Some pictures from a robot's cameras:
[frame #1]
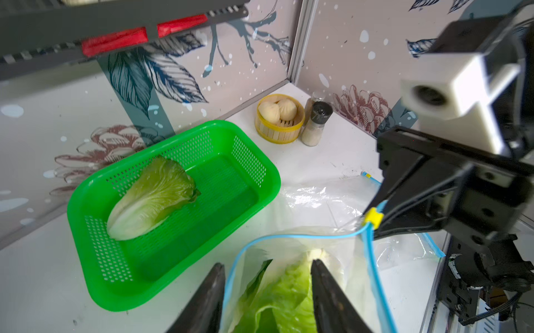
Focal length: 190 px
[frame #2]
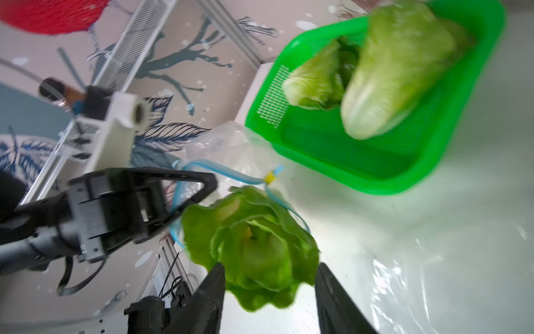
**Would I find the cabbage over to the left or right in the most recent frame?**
right

